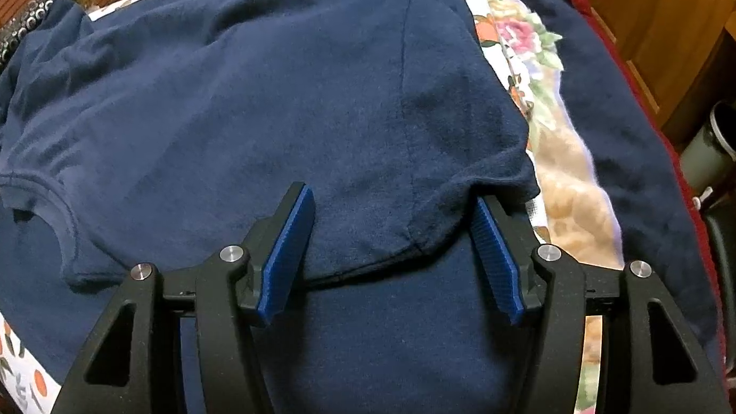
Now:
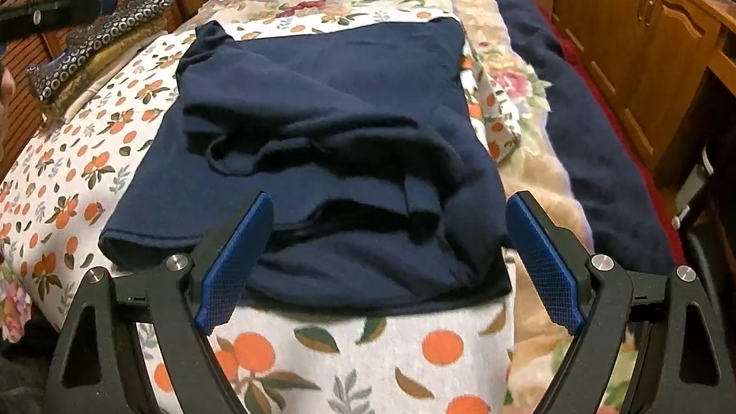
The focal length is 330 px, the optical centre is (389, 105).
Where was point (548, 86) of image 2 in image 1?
[558, 39]
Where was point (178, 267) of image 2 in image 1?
on the gripper
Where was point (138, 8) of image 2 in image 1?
out of view
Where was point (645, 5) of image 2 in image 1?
out of view
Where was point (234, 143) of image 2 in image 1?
moved
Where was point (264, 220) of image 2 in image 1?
on the gripper
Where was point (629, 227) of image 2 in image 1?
[659, 221]
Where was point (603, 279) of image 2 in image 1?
on the gripper
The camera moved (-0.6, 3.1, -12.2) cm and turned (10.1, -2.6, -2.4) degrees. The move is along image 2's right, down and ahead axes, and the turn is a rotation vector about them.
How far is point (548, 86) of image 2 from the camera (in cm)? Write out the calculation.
Match in image 1: (558, 39)
Lens distortion: too large to triangulate
Depth ~ 66.6 cm
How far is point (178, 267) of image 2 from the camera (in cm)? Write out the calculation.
Match in image 1: it moves with the camera, so can't triangulate
Depth ~ 6.5 cm
